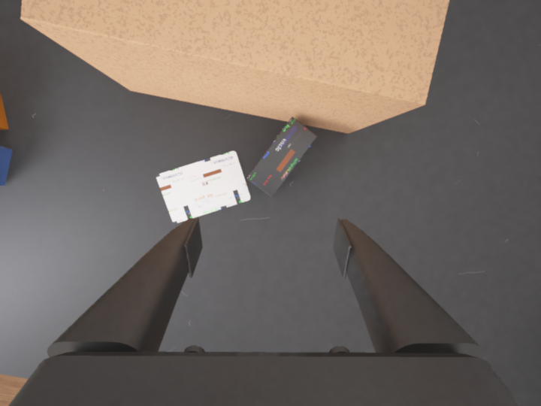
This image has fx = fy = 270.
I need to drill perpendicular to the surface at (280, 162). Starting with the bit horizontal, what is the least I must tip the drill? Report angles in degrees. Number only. 90
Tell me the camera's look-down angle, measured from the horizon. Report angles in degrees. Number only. 82
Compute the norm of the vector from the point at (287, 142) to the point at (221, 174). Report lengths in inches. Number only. 3.3
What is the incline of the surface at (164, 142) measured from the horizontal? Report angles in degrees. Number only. 0
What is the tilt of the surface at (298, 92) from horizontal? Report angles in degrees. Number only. 90
